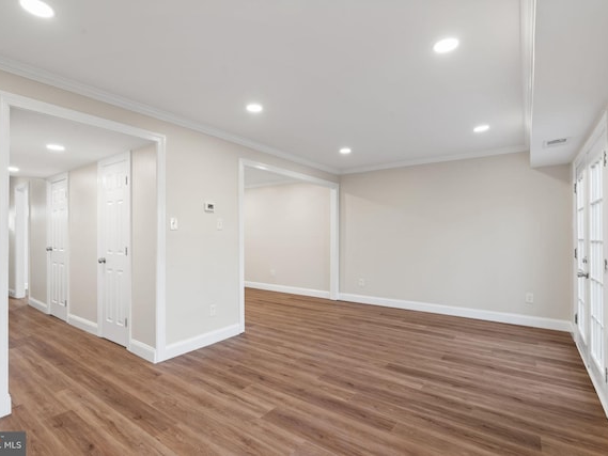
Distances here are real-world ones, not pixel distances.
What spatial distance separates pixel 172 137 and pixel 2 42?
1.46 metres

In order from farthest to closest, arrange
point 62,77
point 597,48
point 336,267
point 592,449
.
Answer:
point 336,267 → point 62,77 → point 592,449 → point 597,48

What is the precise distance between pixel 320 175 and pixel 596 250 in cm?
385

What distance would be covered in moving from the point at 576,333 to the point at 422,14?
4030mm

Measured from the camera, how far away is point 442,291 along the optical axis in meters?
5.10

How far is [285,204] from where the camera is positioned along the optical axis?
23.2 ft

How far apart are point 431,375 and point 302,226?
4274mm

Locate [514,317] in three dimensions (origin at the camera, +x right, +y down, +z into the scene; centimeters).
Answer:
(299, 128, 457)

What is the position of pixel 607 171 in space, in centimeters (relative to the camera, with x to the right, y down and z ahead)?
(213, -40, 228)

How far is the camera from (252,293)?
6.90 meters

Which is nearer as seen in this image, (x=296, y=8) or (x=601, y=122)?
(x=296, y=8)

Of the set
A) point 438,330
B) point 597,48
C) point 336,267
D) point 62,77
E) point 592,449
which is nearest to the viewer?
point 597,48

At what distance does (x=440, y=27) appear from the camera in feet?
6.29

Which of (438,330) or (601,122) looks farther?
(438,330)

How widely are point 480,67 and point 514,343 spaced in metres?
3.14

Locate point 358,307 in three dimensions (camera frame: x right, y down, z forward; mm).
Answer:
(962, 1410, 5629)

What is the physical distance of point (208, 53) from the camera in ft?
7.11

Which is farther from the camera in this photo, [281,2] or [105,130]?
[105,130]

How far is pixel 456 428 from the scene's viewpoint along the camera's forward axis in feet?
6.97

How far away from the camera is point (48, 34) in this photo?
75.3 inches

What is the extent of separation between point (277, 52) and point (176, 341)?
2906 millimetres

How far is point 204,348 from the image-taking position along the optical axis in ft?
11.5

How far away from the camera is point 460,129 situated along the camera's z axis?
384 cm
